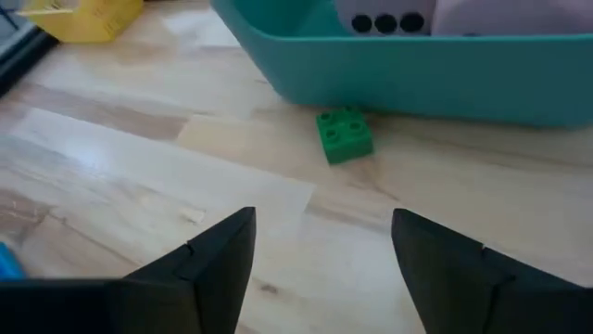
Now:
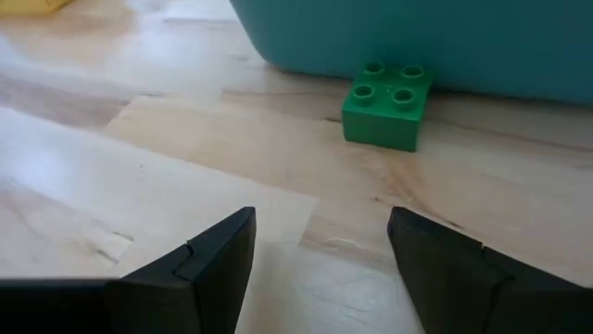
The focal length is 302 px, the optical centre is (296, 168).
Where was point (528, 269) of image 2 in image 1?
on the gripper
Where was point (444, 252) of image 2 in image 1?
on the gripper
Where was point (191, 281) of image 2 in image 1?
on the gripper
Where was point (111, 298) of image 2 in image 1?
on the gripper
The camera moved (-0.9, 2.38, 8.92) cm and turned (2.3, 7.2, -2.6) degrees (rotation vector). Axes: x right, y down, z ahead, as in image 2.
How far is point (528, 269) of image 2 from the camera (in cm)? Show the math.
Same point in image 1: it moves with the camera, so can't triangulate
Depth ≈ 6.3 cm
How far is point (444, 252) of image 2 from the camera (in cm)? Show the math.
Same point in image 1: it moves with the camera, so can't triangulate
Depth ≈ 7.4 cm
